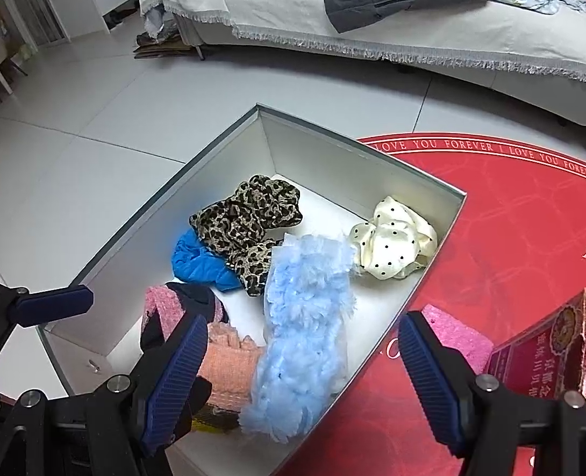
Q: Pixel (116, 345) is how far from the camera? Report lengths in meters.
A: Around 0.278 meters
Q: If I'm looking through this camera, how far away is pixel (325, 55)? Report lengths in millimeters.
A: Around 1257 millimeters
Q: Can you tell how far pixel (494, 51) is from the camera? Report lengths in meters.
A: Around 0.691 meters
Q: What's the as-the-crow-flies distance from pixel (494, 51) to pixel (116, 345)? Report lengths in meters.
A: Around 1.055 meters
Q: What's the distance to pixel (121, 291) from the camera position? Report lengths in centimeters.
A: Around 25.9 centimeters
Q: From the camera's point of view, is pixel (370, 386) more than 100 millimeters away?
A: Yes
